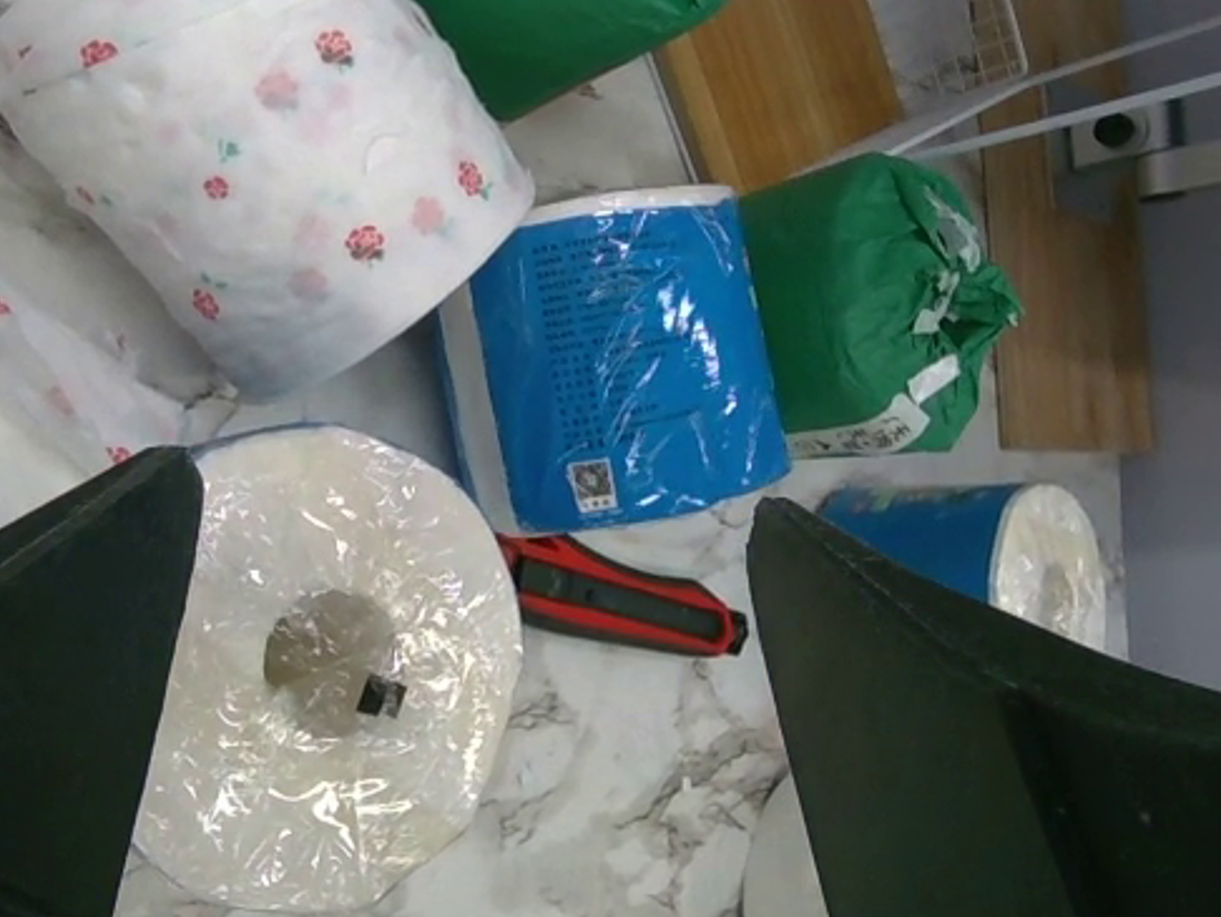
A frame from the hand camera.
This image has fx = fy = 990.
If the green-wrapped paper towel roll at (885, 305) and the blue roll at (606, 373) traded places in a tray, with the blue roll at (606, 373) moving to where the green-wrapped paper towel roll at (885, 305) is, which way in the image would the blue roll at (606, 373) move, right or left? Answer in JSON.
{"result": "right"}
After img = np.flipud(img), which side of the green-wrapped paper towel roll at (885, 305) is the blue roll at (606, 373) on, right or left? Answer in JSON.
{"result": "left"}
